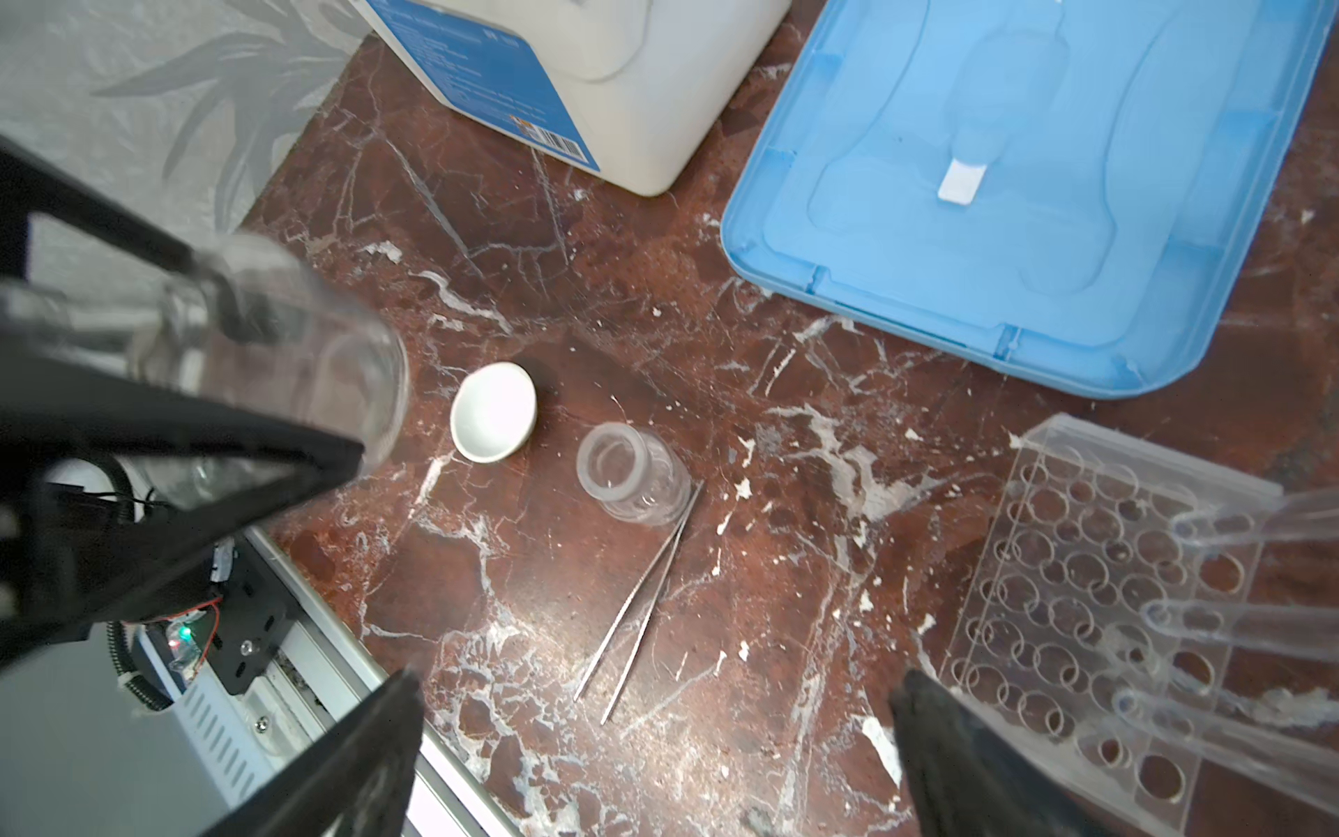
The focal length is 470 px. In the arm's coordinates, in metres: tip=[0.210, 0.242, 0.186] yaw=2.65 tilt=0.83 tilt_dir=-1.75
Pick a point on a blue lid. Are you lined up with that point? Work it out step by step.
Blue lid: at (1006, 184)
Going straight down, the gripper lands at: (751, 621)
Offset right in the image ≈ 0.161 m
Offset up in the image ≈ 0.221 m
Image right, in the arm's axes = (cos(yaw), sin(yaw)) = (cos(2.65), sin(2.65)) = (-0.882, 0.472)
Image up, in the arm's axes = (-sin(yaw), cos(yaw)) = (-0.472, -0.882)
Move = offset right × image right + offset up × image up = 0.161 × (-0.882, 0.472) + 0.221 × (-0.472, -0.882) = (-0.246, -0.119) m
Goal = tip + move = (0.210, 0.242) + (-0.246, -0.119) = (-0.036, 0.123) m
Distance to move = √((-0.246)² + (-0.119)²) = 0.273 m
Lined up (within 0.02 m)? 0.273 ≥ 0.02, so no
